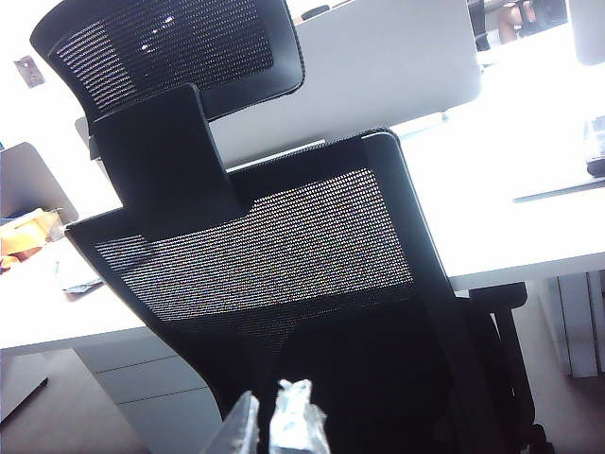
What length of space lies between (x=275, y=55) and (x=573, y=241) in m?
0.407

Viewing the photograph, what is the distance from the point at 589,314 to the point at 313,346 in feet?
2.645

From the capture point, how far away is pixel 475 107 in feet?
3.564

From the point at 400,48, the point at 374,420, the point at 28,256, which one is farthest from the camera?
the point at 28,256

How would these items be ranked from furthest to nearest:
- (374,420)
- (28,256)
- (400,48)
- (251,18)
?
(28,256) → (400,48) → (374,420) → (251,18)

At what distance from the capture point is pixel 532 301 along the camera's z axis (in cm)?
141.9

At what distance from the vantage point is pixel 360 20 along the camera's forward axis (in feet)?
3.457

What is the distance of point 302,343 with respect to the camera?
618 mm

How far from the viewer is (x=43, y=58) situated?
50.9 cm

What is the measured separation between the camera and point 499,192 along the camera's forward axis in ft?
2.220

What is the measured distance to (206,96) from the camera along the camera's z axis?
445 millimetres

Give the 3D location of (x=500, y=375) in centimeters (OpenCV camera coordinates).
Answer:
(29.5, 23.0, 66.3)

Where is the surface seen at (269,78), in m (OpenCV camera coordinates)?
(-0.039, -0.152, 0.446)

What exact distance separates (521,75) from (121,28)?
109.3 cm

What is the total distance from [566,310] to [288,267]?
861 mm

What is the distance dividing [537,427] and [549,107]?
0.714 m

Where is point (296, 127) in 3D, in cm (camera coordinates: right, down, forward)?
(-3.2, -27.4, 119.7)

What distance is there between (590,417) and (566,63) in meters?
0.894

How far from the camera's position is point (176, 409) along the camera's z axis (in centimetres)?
113.8

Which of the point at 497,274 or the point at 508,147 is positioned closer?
the point at 497,274

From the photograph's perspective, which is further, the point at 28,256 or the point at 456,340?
the point at 28,256

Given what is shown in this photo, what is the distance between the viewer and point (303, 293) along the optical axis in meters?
0.562

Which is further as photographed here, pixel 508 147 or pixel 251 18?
pixel 508 147
